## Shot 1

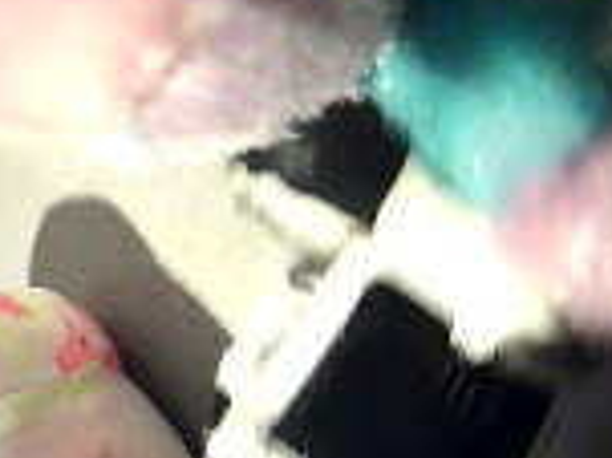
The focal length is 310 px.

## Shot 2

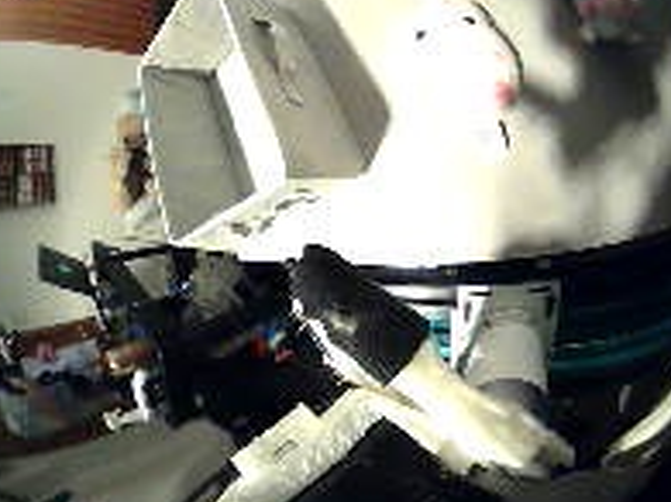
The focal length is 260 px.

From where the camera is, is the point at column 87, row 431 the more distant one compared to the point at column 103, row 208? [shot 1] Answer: no
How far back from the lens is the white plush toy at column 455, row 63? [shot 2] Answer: 168 millimetres
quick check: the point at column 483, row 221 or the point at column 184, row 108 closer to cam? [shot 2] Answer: the point at column 483, row 221
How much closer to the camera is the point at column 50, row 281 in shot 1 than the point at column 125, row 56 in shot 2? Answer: 1441 millimetres
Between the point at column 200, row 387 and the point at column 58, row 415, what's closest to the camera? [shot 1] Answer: the point at column 58, row 415
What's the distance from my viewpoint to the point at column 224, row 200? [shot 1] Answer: 82 millimetres
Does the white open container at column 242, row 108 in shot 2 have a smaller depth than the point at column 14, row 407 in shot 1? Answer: no
